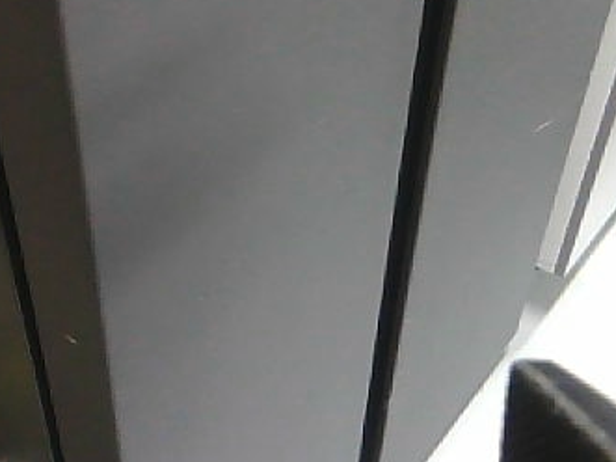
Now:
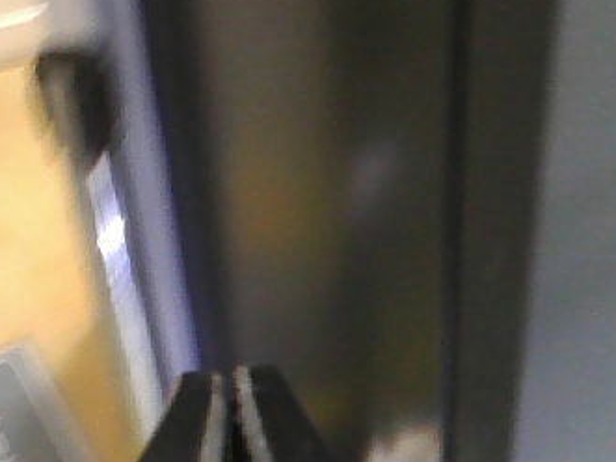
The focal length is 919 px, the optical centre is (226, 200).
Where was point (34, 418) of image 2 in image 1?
out of view
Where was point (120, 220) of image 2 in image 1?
out of view
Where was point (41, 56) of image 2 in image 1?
out of view
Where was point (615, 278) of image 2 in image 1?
[193, 325]
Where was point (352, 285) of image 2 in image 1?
out of view
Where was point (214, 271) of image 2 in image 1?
out of view
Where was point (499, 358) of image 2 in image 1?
[96, 428]
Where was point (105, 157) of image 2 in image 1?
out of view
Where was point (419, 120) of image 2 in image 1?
out of view
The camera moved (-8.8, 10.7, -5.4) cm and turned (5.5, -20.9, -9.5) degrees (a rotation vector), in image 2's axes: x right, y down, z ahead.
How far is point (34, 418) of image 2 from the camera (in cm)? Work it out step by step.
In image 1: out of view, so can't triangulate
Depth ~ 166.5 cm
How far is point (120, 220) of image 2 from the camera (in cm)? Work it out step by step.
In image 1: out of view, so can't triangulate
Depth ~ 88.1 cm
